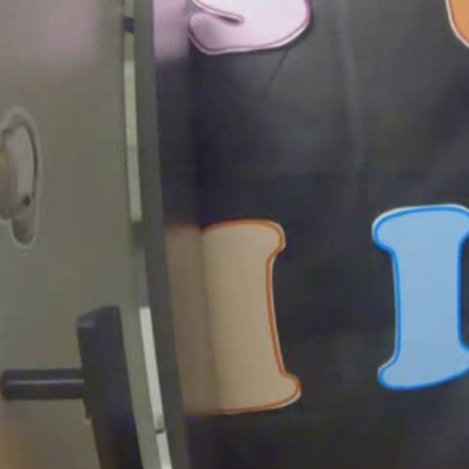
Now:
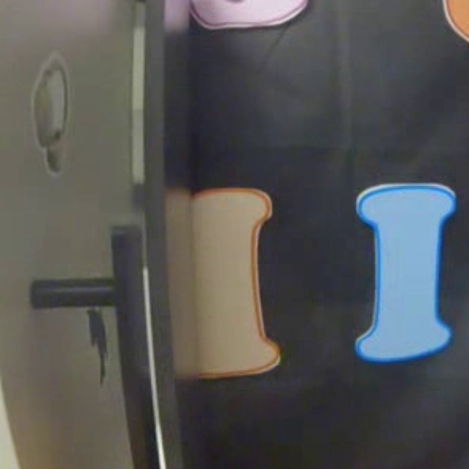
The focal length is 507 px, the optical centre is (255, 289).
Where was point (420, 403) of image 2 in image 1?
[446, 428]
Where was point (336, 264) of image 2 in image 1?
[353, 293]
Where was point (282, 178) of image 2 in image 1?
[294, 207]
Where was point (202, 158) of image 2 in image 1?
[209, 190]
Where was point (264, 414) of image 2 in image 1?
[286, 447]
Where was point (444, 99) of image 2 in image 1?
[455, 114]
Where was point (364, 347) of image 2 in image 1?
[387, 376]
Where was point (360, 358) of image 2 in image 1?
[382, 387]
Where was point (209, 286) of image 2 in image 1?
[224, 320]
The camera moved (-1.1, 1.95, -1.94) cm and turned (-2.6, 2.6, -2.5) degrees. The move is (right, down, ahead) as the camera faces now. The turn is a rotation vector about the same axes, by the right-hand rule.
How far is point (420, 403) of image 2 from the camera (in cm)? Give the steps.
Match in image 1: (446, 428)
Lens distortion: too large to triangulate
Depth by eye ≈ 83.5 cm
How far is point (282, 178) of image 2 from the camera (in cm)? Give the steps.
Match in image 1: (294, 207)
Lens distortion: too large to triangulate
Depth by eye ≈ 71.6 cm
